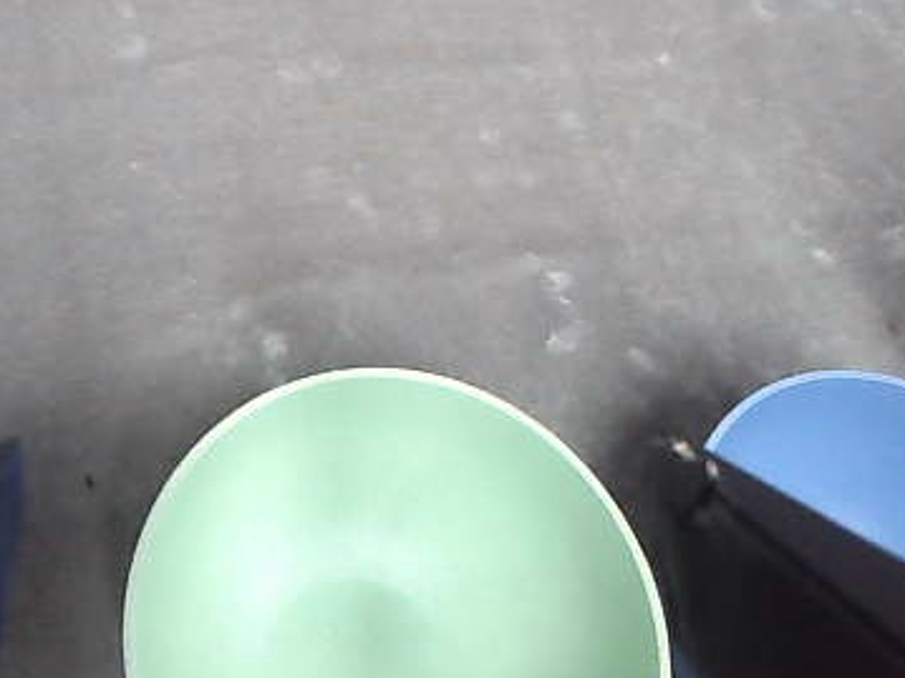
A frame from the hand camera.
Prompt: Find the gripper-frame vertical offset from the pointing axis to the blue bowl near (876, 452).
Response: The up/down move of the end effector in its own frame that lines it up with the blue bowl near (876, 452) is 14.0 centimeters down.

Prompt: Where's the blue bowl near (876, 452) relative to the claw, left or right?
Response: Hmm, right.

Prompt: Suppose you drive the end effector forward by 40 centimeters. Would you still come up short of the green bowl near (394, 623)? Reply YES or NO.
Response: NO.

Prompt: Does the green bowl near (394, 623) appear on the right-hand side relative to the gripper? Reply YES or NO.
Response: YES.

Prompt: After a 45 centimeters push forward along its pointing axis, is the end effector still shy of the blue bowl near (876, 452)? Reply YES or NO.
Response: NO.

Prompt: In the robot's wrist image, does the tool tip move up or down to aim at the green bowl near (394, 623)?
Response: Go down to aim at the green bowl near (394, 623).

